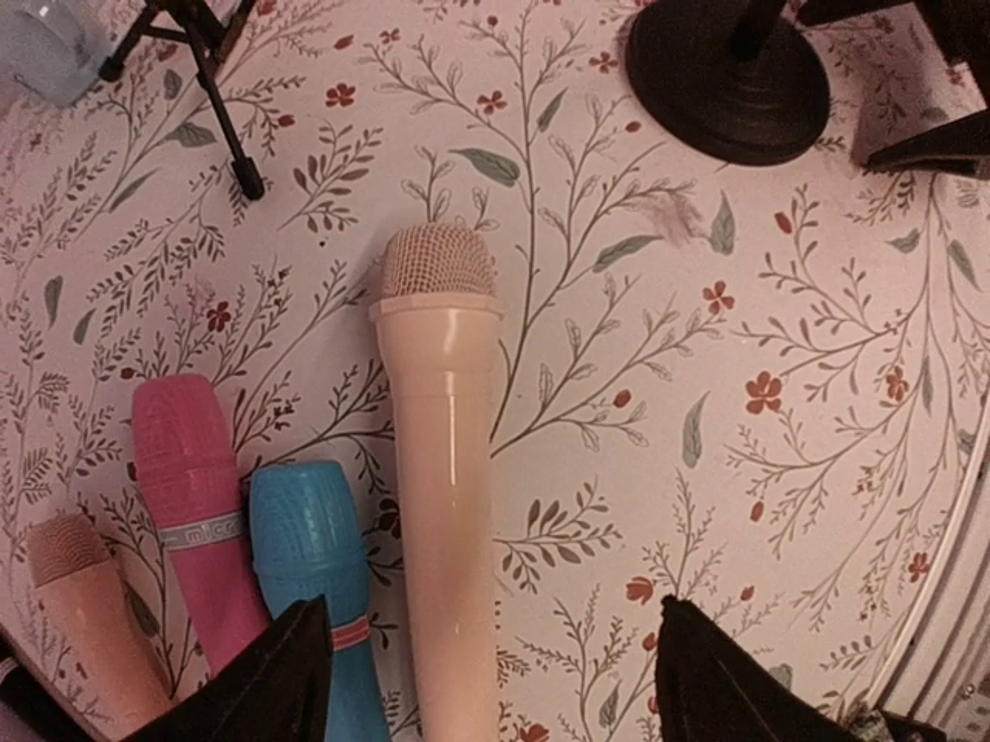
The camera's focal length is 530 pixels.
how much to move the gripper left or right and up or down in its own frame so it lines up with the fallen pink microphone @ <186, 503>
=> Move the gripper 11.9 cm left and 3.8 cm down.
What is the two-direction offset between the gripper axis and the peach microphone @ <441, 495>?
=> In the gripper's own frame, pointing the fingers straight at the peach microphone @ <441, 495> calls for a shift of 1.7 cm left and 3.0 cm down.
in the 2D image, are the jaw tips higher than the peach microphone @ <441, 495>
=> Nope.
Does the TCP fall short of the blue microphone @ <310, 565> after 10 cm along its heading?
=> nope
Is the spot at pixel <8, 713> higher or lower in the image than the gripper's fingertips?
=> The spot at pixel <8, 713> is lower in the image.
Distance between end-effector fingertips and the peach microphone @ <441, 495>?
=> My estimate: 8.6 cm.
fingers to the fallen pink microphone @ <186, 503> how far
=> The gap is 14.5 cm.
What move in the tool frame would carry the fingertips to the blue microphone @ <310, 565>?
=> The fingertips will meet the blue microphone @ <310, 565> after a gripper-frame move of 6.3 cm left, 4.9 cm down and 5.9 cm forward.
